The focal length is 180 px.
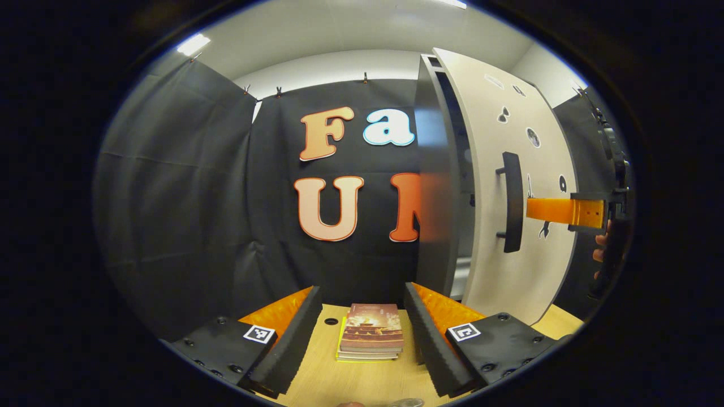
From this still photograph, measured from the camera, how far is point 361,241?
0.75m

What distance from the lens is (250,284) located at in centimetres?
66.2

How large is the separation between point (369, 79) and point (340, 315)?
1.38 m

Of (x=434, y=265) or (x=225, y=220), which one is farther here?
(x=225, y=220)

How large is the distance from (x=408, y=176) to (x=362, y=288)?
604mm

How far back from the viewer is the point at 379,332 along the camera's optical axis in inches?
15.57

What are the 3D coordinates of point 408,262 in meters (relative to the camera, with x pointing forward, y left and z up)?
(0.724, -0.207, -0.279)

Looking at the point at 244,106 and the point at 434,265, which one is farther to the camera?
the point at 244,106

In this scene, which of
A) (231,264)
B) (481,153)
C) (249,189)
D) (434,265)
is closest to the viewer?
(481,153)

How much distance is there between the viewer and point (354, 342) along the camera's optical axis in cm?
34.9

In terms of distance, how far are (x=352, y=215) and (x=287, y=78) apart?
1.19m

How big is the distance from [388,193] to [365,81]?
0.75m

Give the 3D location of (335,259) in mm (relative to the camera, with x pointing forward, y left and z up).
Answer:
(772, 114, -279)

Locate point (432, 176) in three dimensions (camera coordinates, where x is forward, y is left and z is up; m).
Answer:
(0.412, -0.175, 0.080)

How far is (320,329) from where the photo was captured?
531 millimetres

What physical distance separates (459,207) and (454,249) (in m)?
0.08

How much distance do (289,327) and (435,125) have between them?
43.2 centimetres

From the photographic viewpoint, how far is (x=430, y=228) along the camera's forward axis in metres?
0.44

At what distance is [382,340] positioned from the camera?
35.6cm

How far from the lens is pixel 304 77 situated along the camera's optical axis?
2.935ft

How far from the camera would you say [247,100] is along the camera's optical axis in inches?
27.63

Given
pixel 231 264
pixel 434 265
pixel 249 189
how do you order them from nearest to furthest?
pixel 434 265
pixel 231 264
pixel 249 189

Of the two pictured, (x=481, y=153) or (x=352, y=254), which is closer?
(x=481, y=153)
